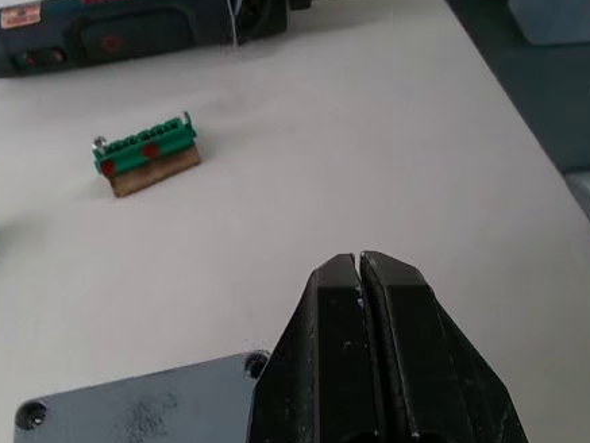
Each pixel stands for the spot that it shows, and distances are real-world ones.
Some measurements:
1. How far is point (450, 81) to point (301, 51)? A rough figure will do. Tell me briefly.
~8 cm
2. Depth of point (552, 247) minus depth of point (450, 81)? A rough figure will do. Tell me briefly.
Looks like -6 cm.
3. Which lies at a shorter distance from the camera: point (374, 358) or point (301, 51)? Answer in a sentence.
Point (374, 358) is closer to the camera.
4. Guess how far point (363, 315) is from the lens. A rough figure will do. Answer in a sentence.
It's about 7 cm away.
